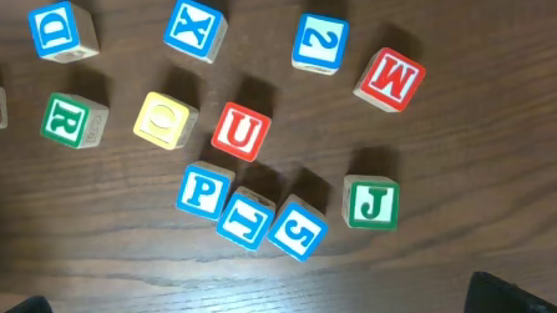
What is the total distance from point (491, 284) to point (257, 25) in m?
0.234

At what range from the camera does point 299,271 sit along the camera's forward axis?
0.296m

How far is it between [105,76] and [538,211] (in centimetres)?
31.8

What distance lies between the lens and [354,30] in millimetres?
281

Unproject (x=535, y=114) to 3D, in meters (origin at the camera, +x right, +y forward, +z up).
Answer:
(0.170, 0.283, 0.028)

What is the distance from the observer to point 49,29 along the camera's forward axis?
25.5cm

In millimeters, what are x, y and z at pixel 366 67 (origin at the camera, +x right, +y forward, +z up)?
(56, 268, 57)

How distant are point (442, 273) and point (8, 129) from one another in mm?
338

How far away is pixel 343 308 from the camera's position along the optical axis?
297 mm

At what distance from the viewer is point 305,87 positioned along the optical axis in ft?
0.934

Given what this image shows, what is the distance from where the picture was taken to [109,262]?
0.299 m

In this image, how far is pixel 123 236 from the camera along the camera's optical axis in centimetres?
29.7

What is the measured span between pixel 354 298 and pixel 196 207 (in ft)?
0.440

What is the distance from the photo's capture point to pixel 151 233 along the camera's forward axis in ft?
0.971

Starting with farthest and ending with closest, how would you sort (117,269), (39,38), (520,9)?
(117,269) > (520,9) > (39,38)

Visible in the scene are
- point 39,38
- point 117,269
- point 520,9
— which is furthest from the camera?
point 117,269

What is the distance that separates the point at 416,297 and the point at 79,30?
0.297 metres

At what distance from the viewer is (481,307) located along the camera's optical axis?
0.301 feet

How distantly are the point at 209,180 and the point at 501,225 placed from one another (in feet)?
0.666

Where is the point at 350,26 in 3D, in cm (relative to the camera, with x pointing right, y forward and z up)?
(4.8, 28.0, 8.7)

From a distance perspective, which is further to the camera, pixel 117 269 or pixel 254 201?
pixel 117 269

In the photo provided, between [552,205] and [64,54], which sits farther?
[552,205]
